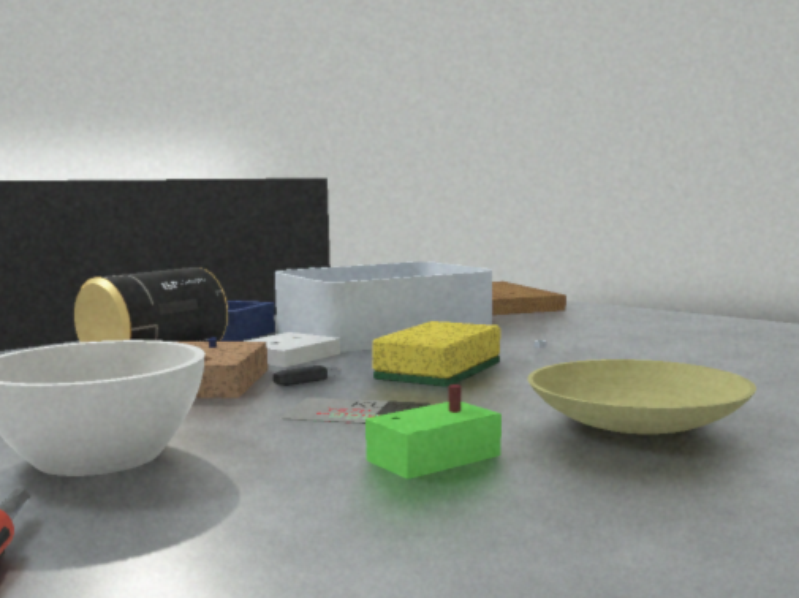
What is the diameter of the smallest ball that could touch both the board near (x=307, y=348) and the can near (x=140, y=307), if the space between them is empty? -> ~3.0 cm
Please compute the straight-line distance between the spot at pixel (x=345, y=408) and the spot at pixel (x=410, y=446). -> ~13.9 cm
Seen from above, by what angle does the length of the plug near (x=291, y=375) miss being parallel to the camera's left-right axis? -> ~35 deg
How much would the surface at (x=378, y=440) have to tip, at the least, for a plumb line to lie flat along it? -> ~0 deg
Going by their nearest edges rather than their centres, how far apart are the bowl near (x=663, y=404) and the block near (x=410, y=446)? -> ~4.5 cm
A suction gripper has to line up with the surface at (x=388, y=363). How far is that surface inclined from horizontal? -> ~87 deg
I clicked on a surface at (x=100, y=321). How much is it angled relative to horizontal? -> ~90 deg
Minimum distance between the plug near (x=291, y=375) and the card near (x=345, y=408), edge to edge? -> ~4.2 cm
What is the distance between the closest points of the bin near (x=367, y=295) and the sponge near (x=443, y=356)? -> ~5.8 cm
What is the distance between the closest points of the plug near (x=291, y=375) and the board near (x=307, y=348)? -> ~4.8 cm
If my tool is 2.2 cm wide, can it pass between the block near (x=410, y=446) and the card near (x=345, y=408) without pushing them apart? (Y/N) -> Y
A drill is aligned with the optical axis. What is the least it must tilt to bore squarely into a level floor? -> ~83 deg
